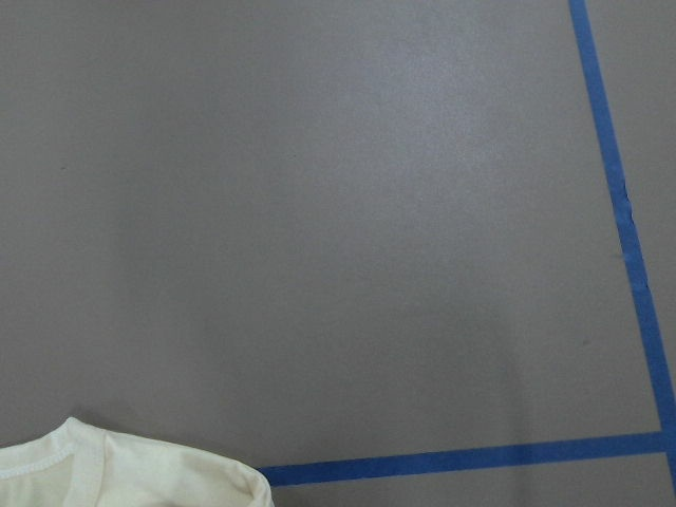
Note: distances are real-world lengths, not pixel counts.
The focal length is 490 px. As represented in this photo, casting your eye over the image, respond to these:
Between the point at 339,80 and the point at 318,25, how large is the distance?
0.042 m

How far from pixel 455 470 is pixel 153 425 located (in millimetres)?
161

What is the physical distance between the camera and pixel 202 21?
316 millimetres

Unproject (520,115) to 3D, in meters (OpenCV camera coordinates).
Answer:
(0.106, -0.080, 0.286)

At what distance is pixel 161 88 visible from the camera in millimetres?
308

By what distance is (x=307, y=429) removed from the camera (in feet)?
0.842

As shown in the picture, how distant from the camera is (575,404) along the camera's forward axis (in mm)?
250

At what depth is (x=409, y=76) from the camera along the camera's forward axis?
0.297 metres

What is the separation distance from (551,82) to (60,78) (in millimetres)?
307

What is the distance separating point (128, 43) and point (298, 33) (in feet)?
0.366

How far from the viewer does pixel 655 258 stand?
0.263 m

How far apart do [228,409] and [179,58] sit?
0.218 meters

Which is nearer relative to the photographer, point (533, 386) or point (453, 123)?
point (533, 386)

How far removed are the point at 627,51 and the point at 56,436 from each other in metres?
0.394

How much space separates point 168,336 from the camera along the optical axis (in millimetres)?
273

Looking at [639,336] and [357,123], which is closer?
[639,336]

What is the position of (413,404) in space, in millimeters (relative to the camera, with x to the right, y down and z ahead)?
(39, 80, 256)

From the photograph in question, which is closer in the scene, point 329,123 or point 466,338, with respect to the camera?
point 466,338

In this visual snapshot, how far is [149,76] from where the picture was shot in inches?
12.22

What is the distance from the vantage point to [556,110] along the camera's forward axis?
28.5 cm

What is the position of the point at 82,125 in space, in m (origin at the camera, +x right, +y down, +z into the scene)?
(-0.161, -0.080, 0.306)
